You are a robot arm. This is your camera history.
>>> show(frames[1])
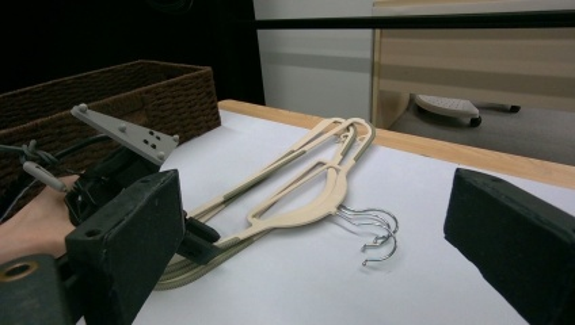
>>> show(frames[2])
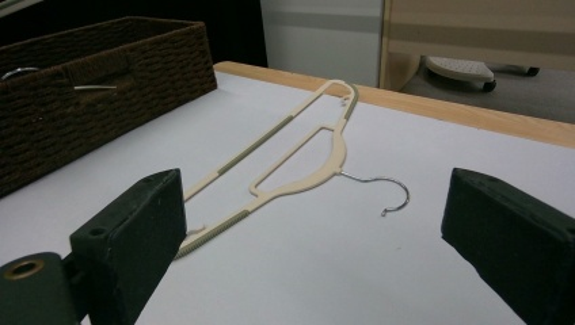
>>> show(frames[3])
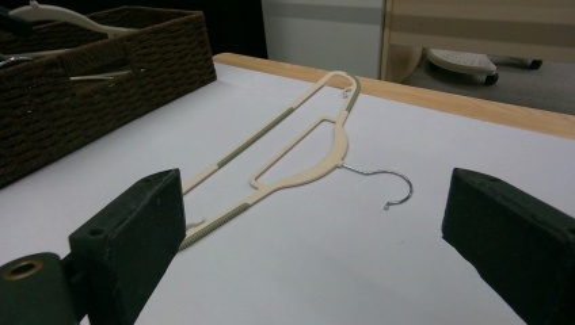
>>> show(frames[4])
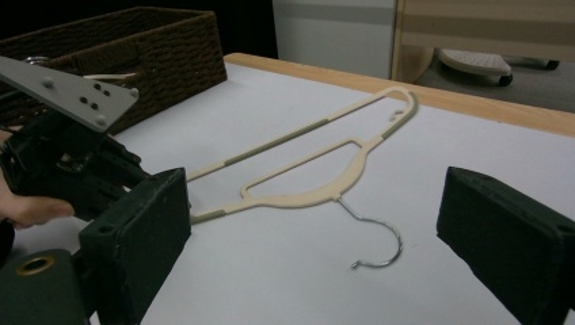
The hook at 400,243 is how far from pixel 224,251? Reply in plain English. It's about 14.8 cm.
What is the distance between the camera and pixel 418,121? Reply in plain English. 37.2 cm from the camera.
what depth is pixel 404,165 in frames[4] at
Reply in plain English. Looks like 31.2 cm.
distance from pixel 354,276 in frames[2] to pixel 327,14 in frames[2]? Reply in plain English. I'd say 152.5 cm.
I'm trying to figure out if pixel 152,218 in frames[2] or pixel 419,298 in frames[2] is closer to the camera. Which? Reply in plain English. The nearer one is pixel 152,218 in frames[2].
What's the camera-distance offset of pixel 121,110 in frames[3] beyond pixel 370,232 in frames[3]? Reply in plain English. Around 18.5 cm, I think.
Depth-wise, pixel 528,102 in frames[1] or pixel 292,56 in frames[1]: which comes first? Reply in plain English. The nearer one is pixel 528,102 in frames[1].
